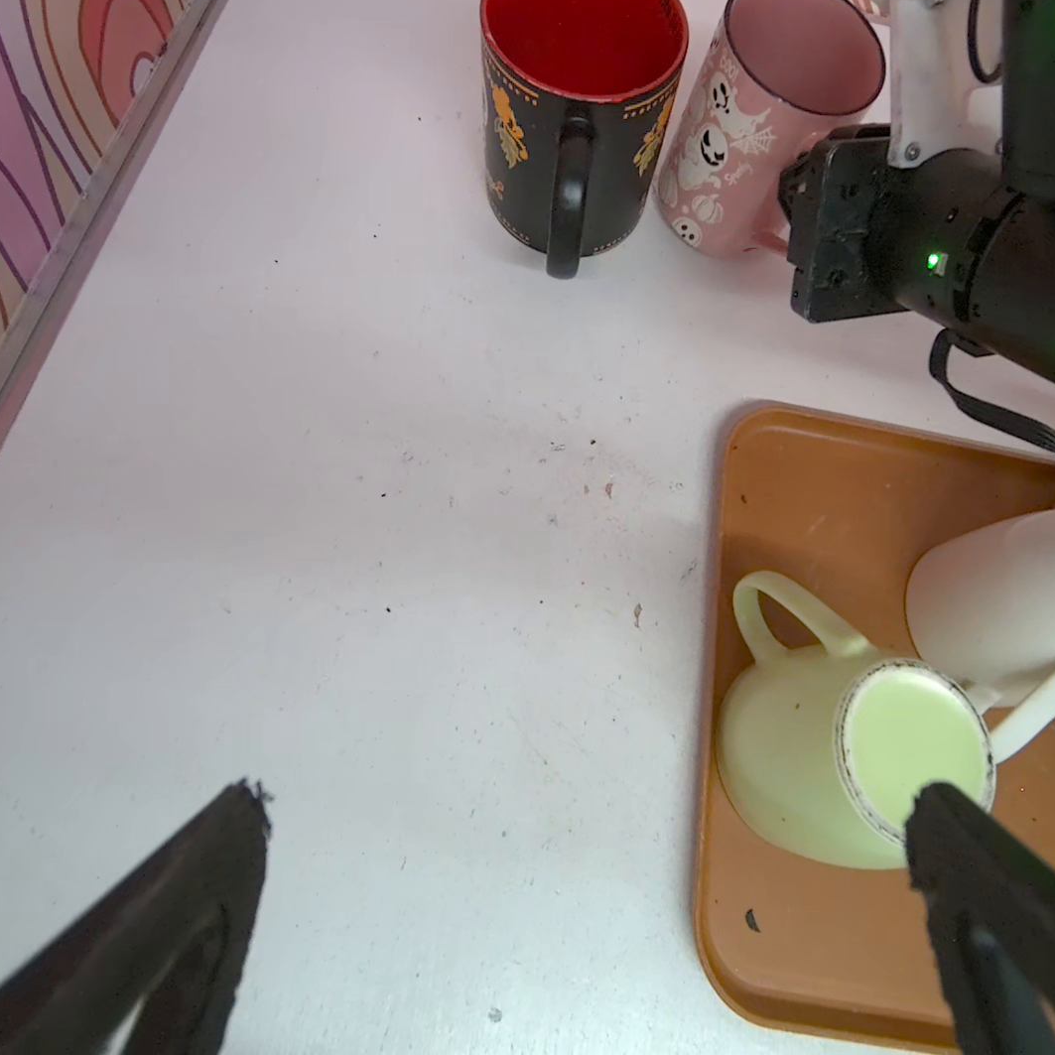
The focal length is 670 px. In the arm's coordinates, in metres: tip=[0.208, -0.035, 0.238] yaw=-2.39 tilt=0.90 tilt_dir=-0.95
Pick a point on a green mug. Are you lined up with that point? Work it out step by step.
Green mug: pixel (846, 770)
Where the gripper would land if lowered vertically: (504, 788)
Error right in the picture ≈ 0.108 m
Error up in the picture ≈ 0.007 m
Picture right, in the arm's axes = (cos(yaw), sin(yaw)) = (cos(-2.39), sin(-2.39)) = (-0.731, -0.683)
Picture up, in the arm's axes = (-sin(yaw), cos(yaw)) = (0.683, -0.731)
Move = error right × picture right + error up × picture up = 0.108 × (-0.731, -0.683) + 0.007 × (0.683, -0.731) = (-0.074, -0.079) m
Target = tip + move = (0.208, -0.035) + (-0.074, -0.079) = (0.134, -0.114) m
Length of the move = √((-0.074)² + (-0.079)²) = 0.108 m
Lined up (within 0.02 m)? 0.108 ≥ 0.02, so no
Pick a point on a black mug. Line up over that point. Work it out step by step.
Black mug: pixel (558, 133)
Where the gripper would land if lowered vertically: (504, 788)
Error right in the picture ≈ 0.007 m
Error up in the picture ≈ 0.268 m
Picture right, in the arm's axes = (cos(yaw), sin(yaw)) = (cos(-2.39), sin(-2.39)) = (-0.731, -0.683)
Picture up, in the arm's axes = (-sin(yaw), cos(yaw)) = (0.683, -0.731)
Move = error right × picture right + error up × picture up = 0.007 × (-0.731, -0.683) + 0.268 × (0.683, -0.731) = (0.178, -0.201) m
Target = tip + move = (0.208, -0.035) + (0.178, -0.201) = (0.386, -0.236) m
Length of the move = √(0.178² + (-0.201)²) = 0.268 m
Lined up before the move (within 0.02 m)? 0.268 ≥ 0.02, so no
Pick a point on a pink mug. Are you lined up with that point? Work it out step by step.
Pink mug: pixel (753, 133)
Where the gripper would land if lowered vertically: (504, 788)
Error right in the picture ≈ 0.106 m
Error up in the picture ≈ 0.280 m
Picture right, in the arm's axes = (cos(yaw), sin(yaw)) = (cos(-2.39), sin(-2.39)) = (-0.731, -0.683)
Picture up, in the arm's axes = (-sin(yaw), cos(yaw)) = (0.683, -0.731)
Move = error right × picture right + error up × picture up = 0.106 × (-0.731, -0.683) + 0.280 × (0.683, -0.731) = (0.114, -0.277) m
Target = tip + move = (0.208, -0.035) + (0.114, -0.277) = (0.322, -0.312) m
Length of the move = √(0.114² + (-0.277)²) = 0.300 m
Lined up (within 0.02 m)? 0.300 ≥ 0.02, so no
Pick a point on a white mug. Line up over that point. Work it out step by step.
White mug: pixel (1041, 596)
Where the gripper would land if lowered vertically: (504, 788)
Error right in the picture ≈ 0.215 m
Error up in the picture ≈ 0.069 m
Picture right, in the arm's axes = (cos(yaw), sin(yaw)) = (cos(-2.39), sin(-2.39)) = (-0.731, -0.683)
Picture up, in the arm's axes = (-sin(yaw), cos(yaw)) = (0.683, -0.731)
Move = error right × picture right + error up × picture up = 0.215 × (-0.731, -0.683) + 0.069 × (0.683, -0.731) = (-0.110, -0.197) m
Target = tip + move = (0.208, -0.035) + (-0.110, -0.197) = (0.098, -0.232) m
Length of the move = √((-0.110)² + (-0.197)²) = 0.226 m
Lined up before the move (within 0.02 m)? 0.226 ≥ 0.02, so no
